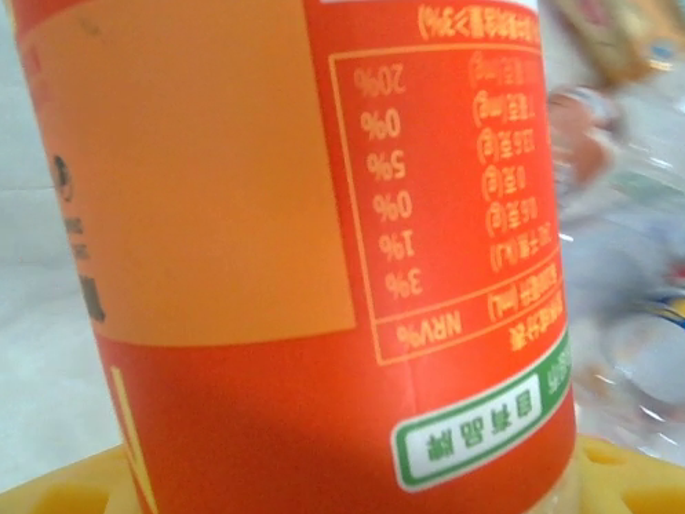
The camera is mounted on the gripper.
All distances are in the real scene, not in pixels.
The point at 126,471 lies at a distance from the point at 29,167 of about 20 cm.
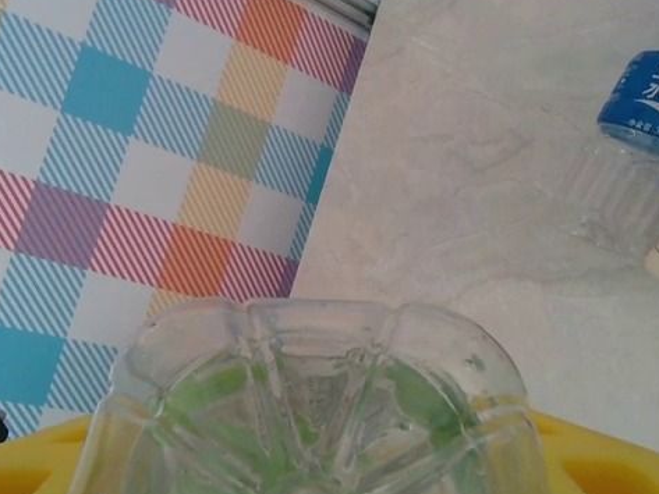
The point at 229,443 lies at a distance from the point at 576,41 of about 48 cm.
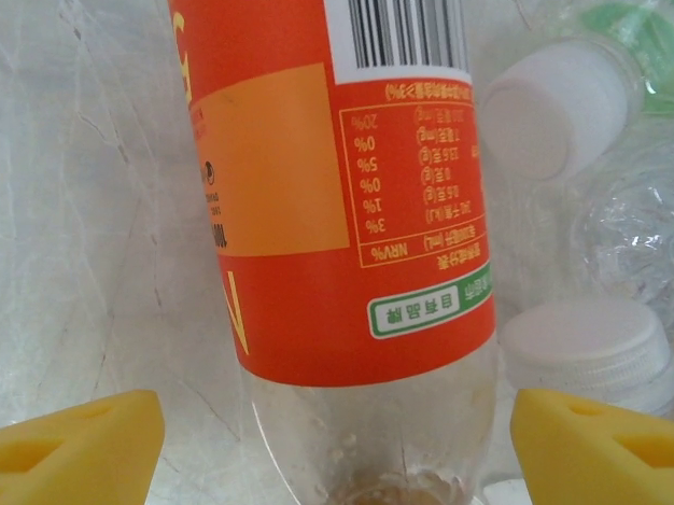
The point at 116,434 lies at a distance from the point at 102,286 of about 5 cm.
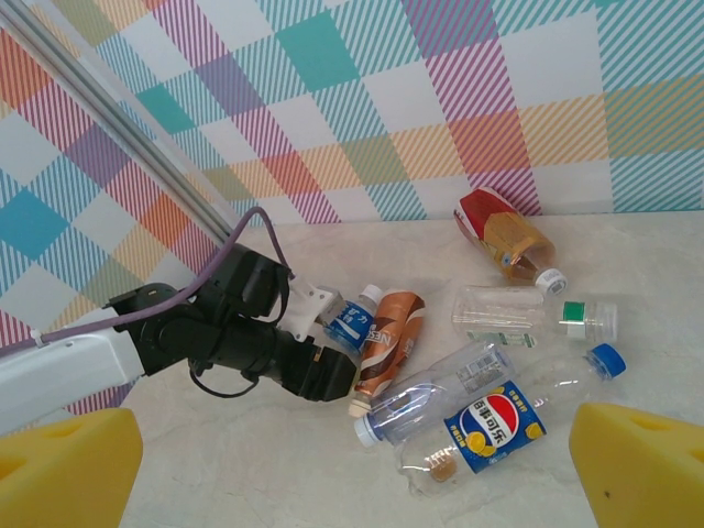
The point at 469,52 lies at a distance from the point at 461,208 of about 20 cm.
